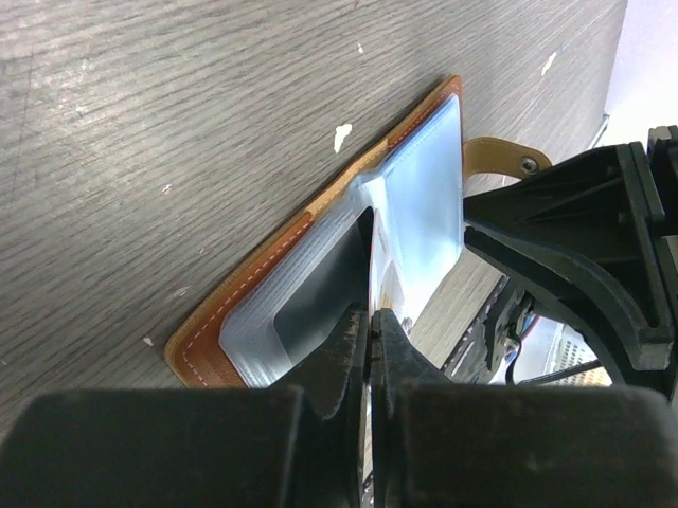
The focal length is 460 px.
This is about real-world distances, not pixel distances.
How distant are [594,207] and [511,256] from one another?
46 millimetres

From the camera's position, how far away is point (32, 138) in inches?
3.19

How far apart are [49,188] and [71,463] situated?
0.068 m

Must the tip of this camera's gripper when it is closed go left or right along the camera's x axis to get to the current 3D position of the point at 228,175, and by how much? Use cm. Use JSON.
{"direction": "left", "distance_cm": 3.6}

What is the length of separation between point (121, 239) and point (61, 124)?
2.5 cm

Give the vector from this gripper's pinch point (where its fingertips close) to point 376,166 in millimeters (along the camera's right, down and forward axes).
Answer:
(4, -50, 13)

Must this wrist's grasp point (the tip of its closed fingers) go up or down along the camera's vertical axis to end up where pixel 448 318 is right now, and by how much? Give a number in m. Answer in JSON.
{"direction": "down", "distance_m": 0.022}

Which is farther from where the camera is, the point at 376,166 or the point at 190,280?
the point at 376,166

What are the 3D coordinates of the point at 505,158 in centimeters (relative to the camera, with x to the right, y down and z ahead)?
(8.3, -4.8, 22.2)

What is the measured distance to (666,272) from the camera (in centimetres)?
15.1

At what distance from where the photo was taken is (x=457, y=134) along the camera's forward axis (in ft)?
0.651

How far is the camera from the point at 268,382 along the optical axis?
13.9 cm

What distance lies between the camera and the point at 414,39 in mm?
165

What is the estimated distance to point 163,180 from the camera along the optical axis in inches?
4.04

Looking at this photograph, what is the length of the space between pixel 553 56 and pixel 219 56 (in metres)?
0.286

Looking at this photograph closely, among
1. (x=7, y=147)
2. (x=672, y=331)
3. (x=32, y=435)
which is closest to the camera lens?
(x=32, y=435)

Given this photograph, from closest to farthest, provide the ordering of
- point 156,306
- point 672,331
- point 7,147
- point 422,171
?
point 7,147, point 156,306, point 672,331, point 422,171

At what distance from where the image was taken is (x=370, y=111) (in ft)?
0.511

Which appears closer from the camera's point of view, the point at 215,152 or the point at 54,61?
the point at 54,61

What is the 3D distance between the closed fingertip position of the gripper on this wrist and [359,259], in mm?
21

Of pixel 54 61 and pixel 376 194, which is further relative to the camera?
pixel 376 194

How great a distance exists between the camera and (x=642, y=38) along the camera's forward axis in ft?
1.639

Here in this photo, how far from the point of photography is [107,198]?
9.4 centimetres

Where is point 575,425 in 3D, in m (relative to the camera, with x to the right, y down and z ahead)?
(0.017, 0.012, 0.031)

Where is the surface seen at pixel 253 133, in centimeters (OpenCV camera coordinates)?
(-2.1, -3.1, 11.9)

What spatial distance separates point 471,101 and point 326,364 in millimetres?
175

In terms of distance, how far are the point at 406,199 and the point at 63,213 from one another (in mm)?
118
